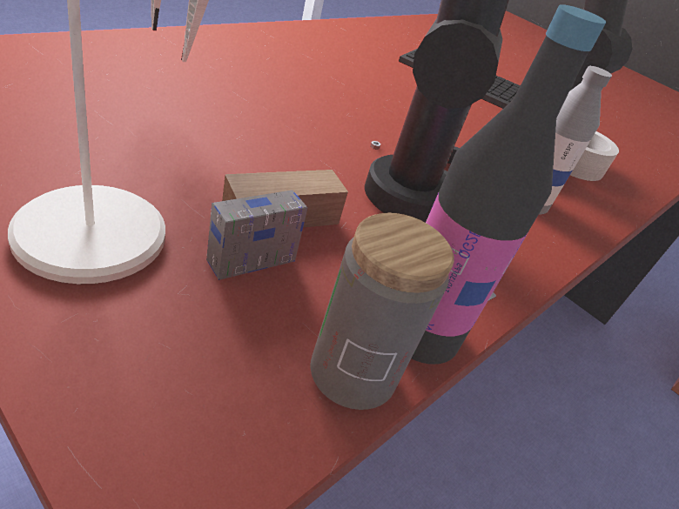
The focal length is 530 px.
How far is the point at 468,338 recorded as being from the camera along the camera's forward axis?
0.52 m

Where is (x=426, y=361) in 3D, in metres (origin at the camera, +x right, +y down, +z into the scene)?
(0.080, 0.098, 0.483)

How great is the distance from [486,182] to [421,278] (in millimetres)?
89

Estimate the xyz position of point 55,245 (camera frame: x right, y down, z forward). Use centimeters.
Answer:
(-24.9, -0.8, 46.5)

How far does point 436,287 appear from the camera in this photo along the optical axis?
35.2 centimetres

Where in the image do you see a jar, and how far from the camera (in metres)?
(379, 308), 0.351 metres

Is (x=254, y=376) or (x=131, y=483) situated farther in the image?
(x=254, y=376)

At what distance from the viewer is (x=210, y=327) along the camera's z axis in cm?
45.9

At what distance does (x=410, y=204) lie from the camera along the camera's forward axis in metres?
0.63

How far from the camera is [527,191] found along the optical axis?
0.37 meters

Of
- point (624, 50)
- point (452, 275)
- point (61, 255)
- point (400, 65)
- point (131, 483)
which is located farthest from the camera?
point (400, 65)

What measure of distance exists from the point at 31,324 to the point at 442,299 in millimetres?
330

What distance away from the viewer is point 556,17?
325mm

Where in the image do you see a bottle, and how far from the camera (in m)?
(502,183), 0.366 m

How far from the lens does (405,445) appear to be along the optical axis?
49.49 inches

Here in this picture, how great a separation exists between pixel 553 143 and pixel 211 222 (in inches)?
11.66

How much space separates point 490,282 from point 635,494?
1.21m

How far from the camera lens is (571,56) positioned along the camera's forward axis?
32.8cm

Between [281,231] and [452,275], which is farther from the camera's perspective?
[281,231]

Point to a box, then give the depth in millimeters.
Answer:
(254, 232), 487 millimeters
